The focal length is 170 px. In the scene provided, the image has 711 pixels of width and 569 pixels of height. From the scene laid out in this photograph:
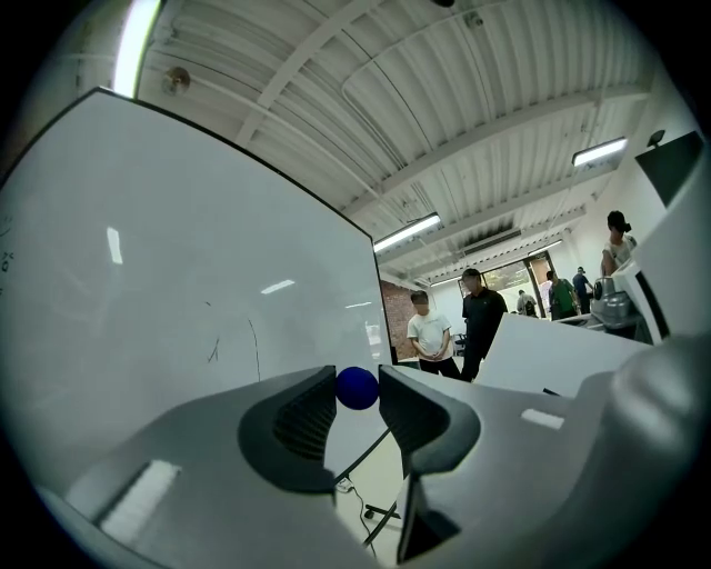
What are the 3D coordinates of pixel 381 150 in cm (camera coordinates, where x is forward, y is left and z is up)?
(148.9, -28.6, 140.3)

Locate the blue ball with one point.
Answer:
(356, 388)

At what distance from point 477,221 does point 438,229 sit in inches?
29.85

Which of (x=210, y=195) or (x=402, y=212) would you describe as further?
(x=402, y=212)

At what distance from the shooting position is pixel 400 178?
1739mm

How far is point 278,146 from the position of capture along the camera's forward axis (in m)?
1.293

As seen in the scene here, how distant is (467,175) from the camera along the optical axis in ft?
5.859

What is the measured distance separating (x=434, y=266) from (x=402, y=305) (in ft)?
4.876

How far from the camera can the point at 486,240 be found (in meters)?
3.244

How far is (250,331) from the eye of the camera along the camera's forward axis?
11.08 inches

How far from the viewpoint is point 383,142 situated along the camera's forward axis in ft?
4.592

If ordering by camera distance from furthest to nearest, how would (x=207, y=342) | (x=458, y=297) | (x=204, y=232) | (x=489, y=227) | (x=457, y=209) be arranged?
(x=458, y=297) → (x=489, y=227) → (x=457, y=209) → (x=204, y=232) → (x=207, y=342)

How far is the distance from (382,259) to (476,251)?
7.408 ft

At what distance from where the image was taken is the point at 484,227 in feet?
9.846

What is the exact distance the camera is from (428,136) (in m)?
1.316

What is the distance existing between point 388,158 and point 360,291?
1741 millimetres

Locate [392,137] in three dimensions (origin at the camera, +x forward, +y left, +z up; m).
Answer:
(1.342, -0.382, 1.461)

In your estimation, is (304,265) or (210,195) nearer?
(210,195)
